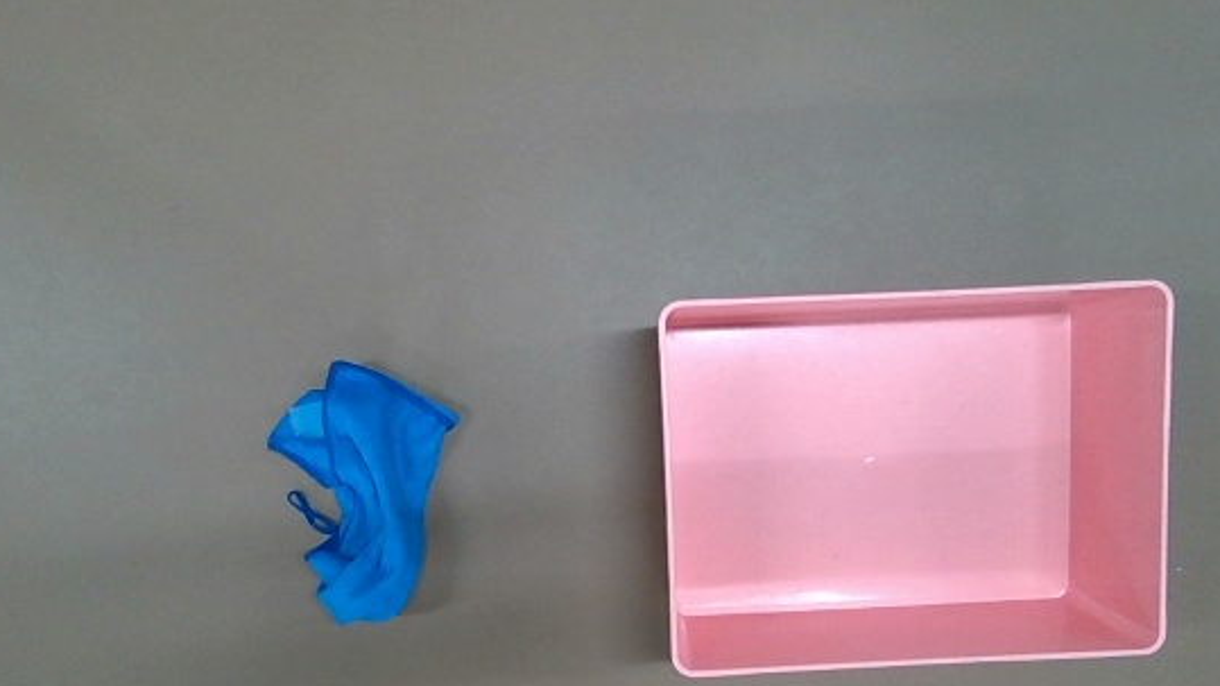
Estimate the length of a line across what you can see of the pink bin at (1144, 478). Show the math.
True size ≈ 32.9 cm
Opposite edges: (666, 490), (1165, 468)
Size in the image = √((1165 - 666)² + (490 - 468)²) = 499 px
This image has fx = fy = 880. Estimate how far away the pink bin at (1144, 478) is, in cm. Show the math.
Depth = focal length × true size / size in the image = 880 × 32.9 / 499 = 58.0 cm
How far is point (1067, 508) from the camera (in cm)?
64.9
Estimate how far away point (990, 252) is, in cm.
63.0
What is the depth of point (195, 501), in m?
0.661
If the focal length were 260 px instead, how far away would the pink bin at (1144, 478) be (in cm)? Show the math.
Depth = focal length × true size / size in the image = 260 × 32.9 / 499 = 17.1 cm
